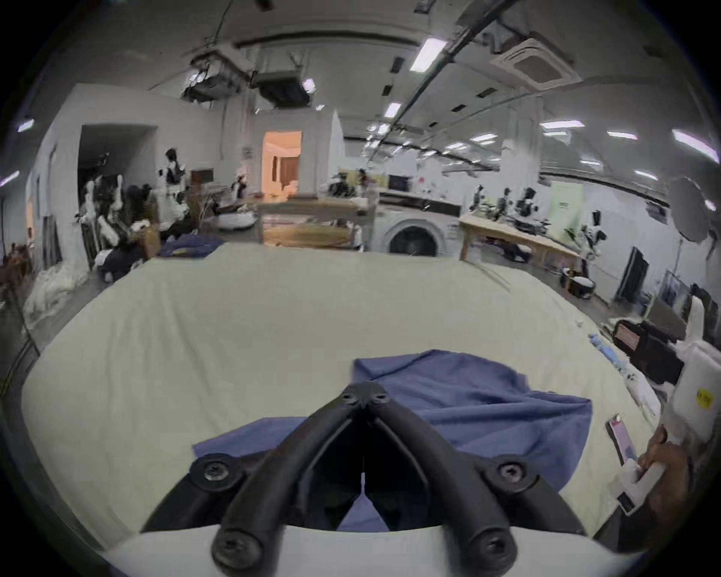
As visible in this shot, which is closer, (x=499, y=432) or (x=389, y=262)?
(x=499, y=432)

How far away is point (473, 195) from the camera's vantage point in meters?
6.012

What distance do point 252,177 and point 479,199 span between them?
22.033 ft

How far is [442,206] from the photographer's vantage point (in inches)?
49.41

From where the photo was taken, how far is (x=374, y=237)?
1.349 m

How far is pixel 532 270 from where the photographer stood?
323.4 centimetres

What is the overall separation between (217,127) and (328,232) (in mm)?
5453

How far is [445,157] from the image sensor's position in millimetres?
6605

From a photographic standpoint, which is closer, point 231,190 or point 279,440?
point 279,440

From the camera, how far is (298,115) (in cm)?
446.8

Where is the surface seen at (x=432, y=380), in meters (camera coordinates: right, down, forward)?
(0.122, 0.155, 0.330)

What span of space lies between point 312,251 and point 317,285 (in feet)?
1.093

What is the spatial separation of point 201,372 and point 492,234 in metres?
1.699

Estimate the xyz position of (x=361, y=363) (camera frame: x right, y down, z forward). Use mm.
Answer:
(1, 126, 348)

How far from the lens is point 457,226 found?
131.7 centimetres

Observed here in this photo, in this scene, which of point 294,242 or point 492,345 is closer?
point 492,345

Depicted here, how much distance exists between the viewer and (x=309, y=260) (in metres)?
0.789

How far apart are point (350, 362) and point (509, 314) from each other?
1.732 feet

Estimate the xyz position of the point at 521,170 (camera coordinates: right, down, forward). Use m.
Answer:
(4.753, -3.504, 4.504)

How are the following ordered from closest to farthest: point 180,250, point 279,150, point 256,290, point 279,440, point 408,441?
1. point 408,441
2. point 279,440
3. point 256,290
4. point 180,250
5. point 279,150

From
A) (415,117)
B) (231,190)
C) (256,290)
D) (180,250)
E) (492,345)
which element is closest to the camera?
(492,345)

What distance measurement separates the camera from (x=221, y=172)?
14.156 ft

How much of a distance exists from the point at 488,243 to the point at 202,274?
553.6 cm
